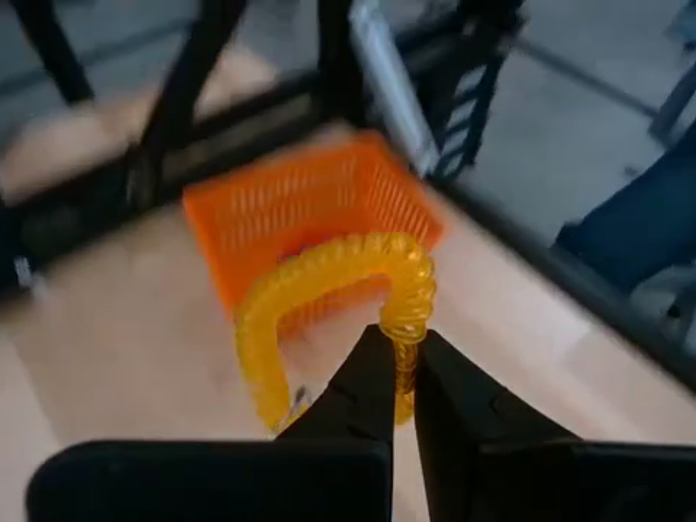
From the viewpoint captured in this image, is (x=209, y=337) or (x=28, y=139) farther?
(x=28, y=139)

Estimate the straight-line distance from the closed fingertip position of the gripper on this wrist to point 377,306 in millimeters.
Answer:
226

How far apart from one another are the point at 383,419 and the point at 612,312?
0.323 meters

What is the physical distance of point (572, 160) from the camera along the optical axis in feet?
4.818

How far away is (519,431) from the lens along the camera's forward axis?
0.200 feet

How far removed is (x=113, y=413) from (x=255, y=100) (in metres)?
0.308

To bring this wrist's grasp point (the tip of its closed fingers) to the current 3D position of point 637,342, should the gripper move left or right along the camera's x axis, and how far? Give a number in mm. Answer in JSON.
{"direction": "right", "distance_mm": 189}

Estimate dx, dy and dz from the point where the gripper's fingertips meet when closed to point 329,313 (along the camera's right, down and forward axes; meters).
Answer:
(-0.023, 0.017, 0.220)

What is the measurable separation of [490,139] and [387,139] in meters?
1.190

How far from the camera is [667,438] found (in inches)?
10.92

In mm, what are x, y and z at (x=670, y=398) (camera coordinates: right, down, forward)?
(204, 87, 292)

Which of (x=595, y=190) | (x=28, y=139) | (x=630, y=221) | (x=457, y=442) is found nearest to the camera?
(x=457, y=442)

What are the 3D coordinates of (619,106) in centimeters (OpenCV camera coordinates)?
(96.0, -54.6, 164.5)

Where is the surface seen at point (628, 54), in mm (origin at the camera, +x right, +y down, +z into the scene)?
(1118, -824, 1854)

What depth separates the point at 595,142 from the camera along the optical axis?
4.989 feet

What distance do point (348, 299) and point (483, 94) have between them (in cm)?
34.1

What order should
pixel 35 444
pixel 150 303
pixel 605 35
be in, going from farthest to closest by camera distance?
pixel 605 35 > pixel 150 303 > pixel 35 444

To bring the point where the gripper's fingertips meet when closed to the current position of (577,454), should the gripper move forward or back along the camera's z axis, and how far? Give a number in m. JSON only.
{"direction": "back", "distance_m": 0.072}

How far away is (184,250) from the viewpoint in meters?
0.365

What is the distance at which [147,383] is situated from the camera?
0.978ft

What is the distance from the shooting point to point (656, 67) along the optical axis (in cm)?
180.4

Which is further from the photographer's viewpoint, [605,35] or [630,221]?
[605,35]

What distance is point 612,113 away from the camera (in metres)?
1.621

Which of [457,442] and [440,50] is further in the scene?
[440,50]

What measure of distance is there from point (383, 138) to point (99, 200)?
25.3 cm

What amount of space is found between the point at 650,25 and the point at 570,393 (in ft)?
7.686

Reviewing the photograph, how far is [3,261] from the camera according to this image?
1.077ft
